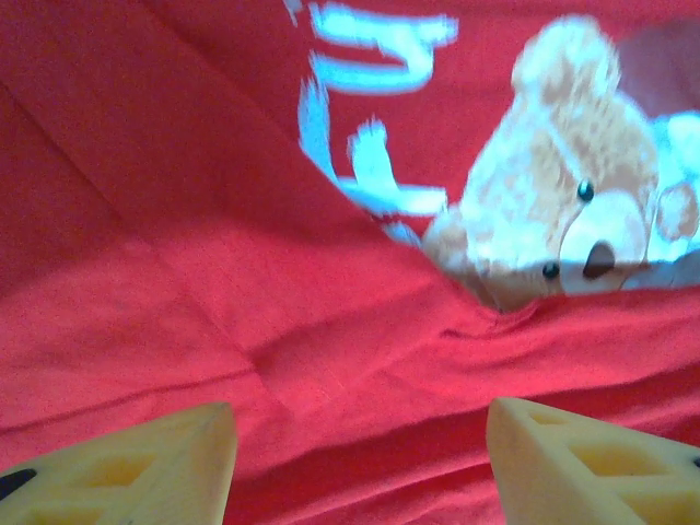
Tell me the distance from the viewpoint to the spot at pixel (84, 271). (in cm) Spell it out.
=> fourteen centimetres
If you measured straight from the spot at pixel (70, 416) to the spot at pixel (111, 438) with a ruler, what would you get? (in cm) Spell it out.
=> ten centimetres
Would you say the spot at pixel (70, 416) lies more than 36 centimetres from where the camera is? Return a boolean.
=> false
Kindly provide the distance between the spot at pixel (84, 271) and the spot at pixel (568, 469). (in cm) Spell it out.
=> fifteen centimetres
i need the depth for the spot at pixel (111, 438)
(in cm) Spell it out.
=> seven centimetres
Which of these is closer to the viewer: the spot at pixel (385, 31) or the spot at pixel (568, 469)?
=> the spot at pixel (568, 469)
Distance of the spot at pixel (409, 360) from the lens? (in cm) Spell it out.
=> seventeen centimetres
